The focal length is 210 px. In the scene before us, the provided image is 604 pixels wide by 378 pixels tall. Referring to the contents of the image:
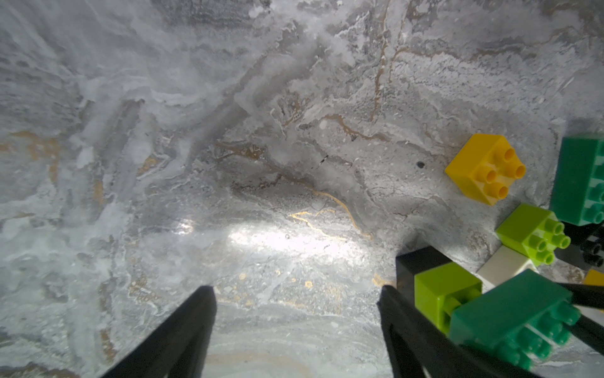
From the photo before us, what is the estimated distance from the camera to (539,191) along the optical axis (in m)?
0.18

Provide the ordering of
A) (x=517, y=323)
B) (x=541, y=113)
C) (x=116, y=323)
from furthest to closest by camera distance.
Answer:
(x=541, y=113), (x=116, y=323), (x=517, y=323)

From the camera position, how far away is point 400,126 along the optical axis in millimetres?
136

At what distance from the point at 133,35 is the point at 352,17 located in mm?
109

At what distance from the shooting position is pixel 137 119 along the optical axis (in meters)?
0.11

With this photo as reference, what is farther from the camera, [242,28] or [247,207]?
[247,207]

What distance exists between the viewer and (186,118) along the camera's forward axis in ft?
0.36

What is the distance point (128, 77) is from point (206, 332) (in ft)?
0.38

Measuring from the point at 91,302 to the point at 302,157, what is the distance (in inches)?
5.63

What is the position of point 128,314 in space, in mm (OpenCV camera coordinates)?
(-101, 75, 126)

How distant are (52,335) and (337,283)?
6.73 inches

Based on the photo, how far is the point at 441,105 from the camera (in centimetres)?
13.9

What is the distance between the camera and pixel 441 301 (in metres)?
0.12

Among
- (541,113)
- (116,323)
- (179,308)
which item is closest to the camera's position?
(179,308)

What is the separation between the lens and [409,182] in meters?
0.15

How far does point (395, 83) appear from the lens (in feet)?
0.42

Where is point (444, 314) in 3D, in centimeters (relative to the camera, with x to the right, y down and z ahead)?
(8.6, 7.3, 12.4)

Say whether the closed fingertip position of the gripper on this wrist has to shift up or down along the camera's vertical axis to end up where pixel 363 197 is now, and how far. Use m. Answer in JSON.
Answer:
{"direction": "up", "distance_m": 0.040}

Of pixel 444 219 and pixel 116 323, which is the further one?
pixel 444 219

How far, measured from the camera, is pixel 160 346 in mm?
63

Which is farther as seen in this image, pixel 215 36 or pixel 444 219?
pixel 444 219

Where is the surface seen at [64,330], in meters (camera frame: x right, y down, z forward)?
(-0.133, 0.080, 0.121)

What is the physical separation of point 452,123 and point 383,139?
5.2 centimetres

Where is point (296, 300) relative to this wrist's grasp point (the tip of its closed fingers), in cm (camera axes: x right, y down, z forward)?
(-0.1, 2.8, 5.4)

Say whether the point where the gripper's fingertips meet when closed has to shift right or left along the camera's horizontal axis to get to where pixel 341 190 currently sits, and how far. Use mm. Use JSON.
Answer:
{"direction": "right", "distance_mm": 28}

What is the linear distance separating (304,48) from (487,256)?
21.3cm

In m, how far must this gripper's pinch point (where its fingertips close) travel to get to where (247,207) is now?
0.06
